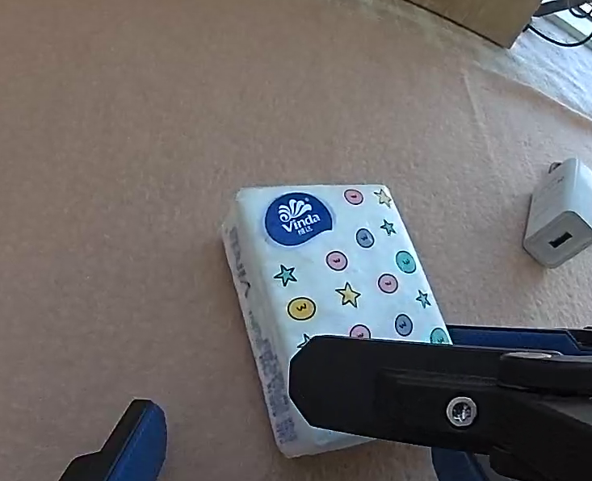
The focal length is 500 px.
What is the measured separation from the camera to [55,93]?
16.5 cm

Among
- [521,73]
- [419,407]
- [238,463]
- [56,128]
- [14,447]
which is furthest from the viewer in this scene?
[521,73]

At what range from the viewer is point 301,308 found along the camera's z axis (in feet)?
0.416

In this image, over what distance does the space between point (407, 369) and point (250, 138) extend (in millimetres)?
126

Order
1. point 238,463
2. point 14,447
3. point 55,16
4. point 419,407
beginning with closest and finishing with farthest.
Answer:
point 419,407 < point 14,447 < point 238,463 < point 55,16

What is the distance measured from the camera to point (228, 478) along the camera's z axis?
0.403 feet

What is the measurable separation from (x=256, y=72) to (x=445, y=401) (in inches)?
6.82

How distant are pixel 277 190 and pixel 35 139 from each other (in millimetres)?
87

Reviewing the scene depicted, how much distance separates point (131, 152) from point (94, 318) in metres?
0.062

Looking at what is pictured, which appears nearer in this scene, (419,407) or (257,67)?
(419,407)

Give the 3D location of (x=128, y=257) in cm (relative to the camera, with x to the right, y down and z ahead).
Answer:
(-5.1, 0.5, 14.5)

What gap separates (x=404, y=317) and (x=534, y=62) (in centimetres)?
33.4

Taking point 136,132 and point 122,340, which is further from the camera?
point 136,132

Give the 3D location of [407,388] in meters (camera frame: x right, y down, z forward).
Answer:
(0.019, 0.026, 0.082)

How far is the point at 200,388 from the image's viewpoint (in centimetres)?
13.3

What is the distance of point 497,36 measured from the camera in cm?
34.2

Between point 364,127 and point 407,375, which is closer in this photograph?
point 407,375

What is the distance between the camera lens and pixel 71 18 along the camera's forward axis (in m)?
0.188

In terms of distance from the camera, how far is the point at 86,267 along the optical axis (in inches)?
5.42

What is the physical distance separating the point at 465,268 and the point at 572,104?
0.833ft

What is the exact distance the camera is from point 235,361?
141mm

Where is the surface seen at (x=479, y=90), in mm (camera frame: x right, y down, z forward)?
(113, -94, 285)

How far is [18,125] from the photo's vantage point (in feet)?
0.499
